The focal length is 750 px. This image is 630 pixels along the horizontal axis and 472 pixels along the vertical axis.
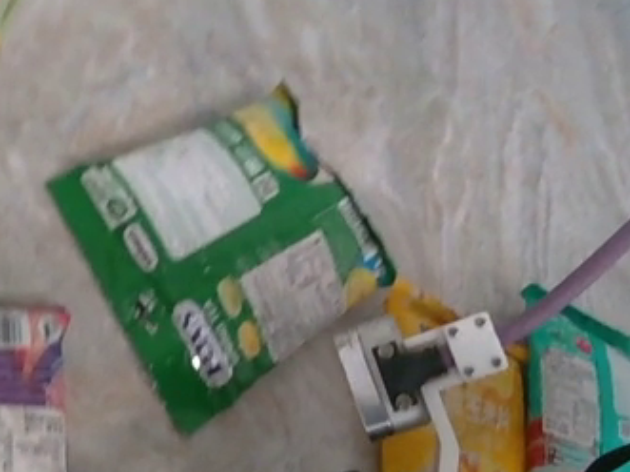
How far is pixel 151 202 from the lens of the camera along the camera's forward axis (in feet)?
1.14

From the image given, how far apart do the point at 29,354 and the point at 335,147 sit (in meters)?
0.26

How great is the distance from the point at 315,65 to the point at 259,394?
22.7 centimetres

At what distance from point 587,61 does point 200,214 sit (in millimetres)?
517

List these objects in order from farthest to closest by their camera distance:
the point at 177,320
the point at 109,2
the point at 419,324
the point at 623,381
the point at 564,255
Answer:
the point at 564,255
the point at 623,381
the point at 419,324
the point at 109,2
the point at 177,320

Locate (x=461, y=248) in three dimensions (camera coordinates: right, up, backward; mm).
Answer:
(98, -10, -530)

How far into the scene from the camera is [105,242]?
1.125ft

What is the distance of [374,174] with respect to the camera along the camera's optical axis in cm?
49.8

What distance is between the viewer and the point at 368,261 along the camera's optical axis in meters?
0.43

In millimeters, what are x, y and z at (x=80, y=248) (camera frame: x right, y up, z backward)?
(-110, -5, -342)

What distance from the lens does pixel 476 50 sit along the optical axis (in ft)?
2.08

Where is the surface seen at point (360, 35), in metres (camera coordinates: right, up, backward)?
(0.029, 0.137, -0.541)

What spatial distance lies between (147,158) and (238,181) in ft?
0.16

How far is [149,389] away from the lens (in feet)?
1.11

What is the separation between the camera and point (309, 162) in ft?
1.35

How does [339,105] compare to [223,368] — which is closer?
[223,368]

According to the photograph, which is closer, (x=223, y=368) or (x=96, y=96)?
(x=223, y=368)

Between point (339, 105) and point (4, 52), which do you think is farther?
point (339, 105)

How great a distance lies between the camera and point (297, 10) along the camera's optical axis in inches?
19.99

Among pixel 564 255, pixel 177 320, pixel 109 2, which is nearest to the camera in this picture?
pixel 177 320

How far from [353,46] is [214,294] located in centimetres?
24.6

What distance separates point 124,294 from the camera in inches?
13.46

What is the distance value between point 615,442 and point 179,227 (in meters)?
0.33
